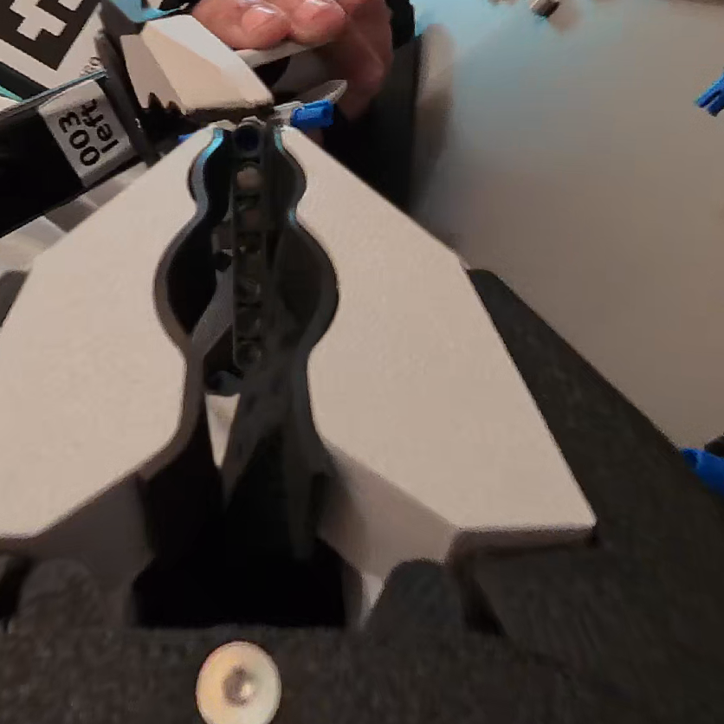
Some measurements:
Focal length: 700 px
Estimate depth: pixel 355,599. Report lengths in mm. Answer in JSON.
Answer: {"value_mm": 199}
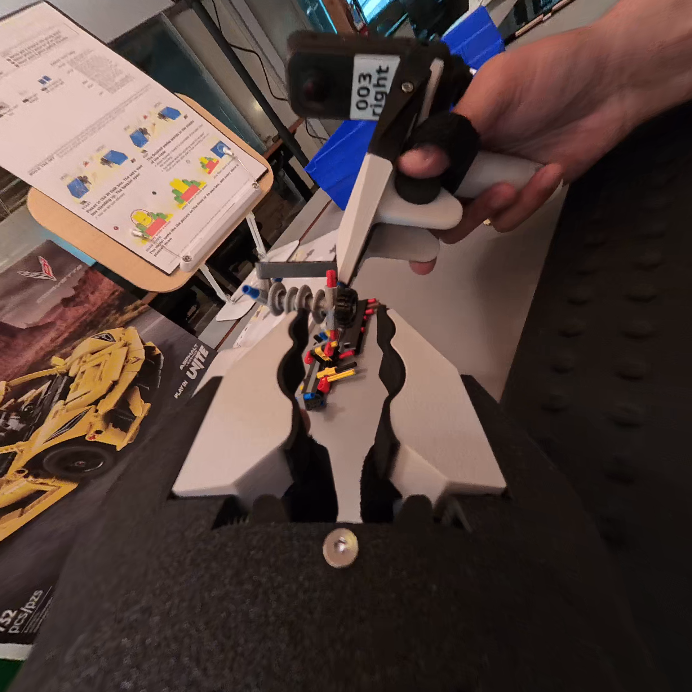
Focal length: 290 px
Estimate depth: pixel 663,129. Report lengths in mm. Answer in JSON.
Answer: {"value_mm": 190}
